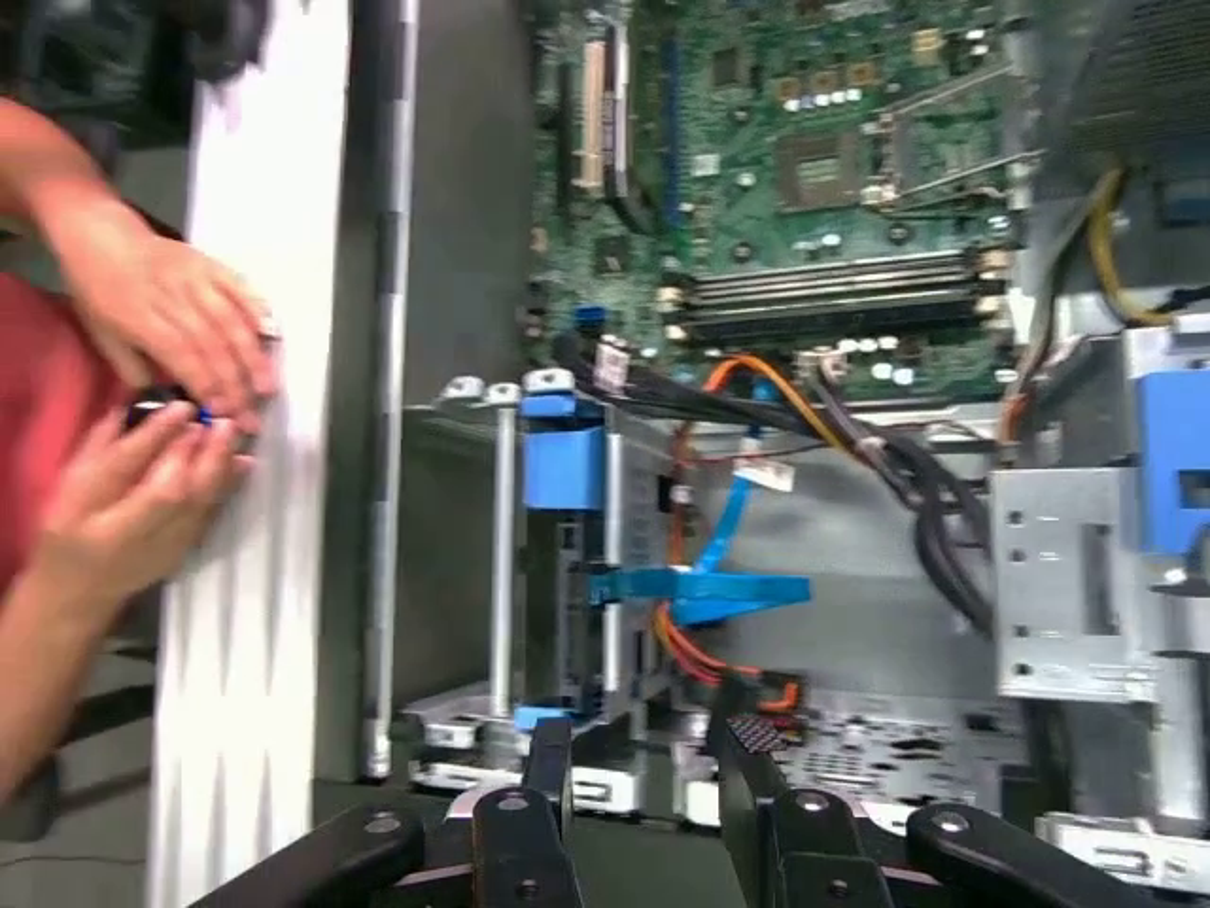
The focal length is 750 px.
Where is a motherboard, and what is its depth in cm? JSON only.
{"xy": [776, 178], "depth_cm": 38.6}
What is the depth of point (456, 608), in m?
0.34
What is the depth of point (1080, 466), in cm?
24.6
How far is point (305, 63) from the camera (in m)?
0.54
